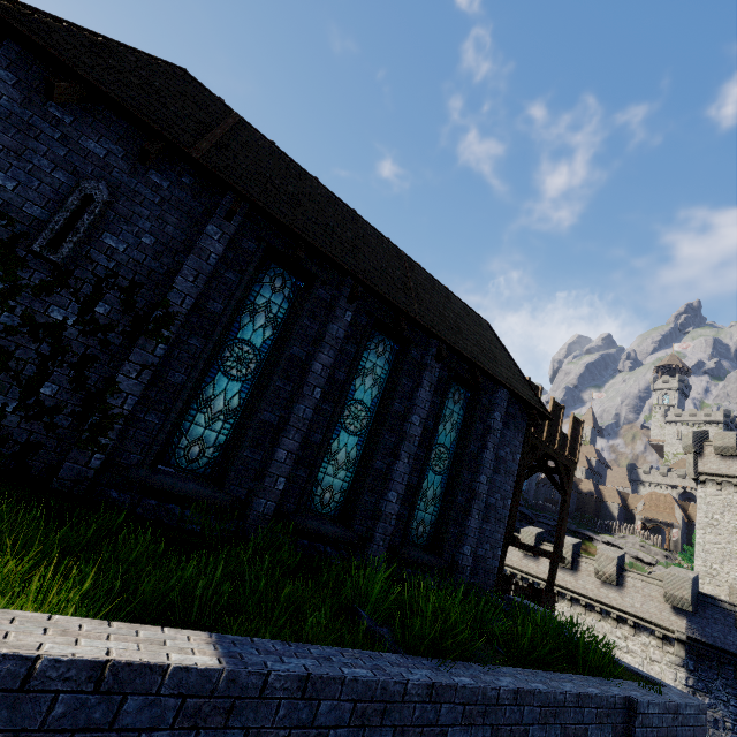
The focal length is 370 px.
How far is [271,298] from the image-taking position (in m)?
7.96

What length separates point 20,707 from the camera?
6.80 ft

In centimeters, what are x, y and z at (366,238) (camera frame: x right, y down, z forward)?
(-5, -373, 1060)

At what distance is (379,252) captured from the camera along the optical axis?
10.6 m

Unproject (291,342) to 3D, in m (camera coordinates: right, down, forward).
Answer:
(-1.61, -0.55, 7.77)

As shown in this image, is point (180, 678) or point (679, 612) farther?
point (679, 612)

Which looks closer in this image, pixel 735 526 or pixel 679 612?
pixel 679 612

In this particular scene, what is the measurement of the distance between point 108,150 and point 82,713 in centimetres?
784

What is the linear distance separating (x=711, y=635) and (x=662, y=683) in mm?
21336

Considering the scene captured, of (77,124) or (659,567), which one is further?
(659,567)

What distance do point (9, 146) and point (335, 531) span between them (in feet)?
28.8

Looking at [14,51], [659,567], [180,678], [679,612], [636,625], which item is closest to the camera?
[180,678]

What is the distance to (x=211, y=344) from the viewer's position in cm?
686

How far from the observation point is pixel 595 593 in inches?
1016

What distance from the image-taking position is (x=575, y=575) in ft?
89.5

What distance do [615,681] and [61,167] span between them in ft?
42.5

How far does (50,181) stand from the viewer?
6.00m

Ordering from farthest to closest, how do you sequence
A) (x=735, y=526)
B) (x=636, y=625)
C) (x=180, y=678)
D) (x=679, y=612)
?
1. (x=735, y=526)
2. (x=636, y=625)
3. (x=679, y=612)
4. (x=180, y=678)

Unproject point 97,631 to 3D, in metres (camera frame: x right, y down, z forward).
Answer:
(-1.87, 1.81, 2.54)

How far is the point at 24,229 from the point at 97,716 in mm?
6684

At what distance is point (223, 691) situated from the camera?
2.65m

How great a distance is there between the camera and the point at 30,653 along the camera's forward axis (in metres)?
2.12

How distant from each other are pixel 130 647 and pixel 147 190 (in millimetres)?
7152
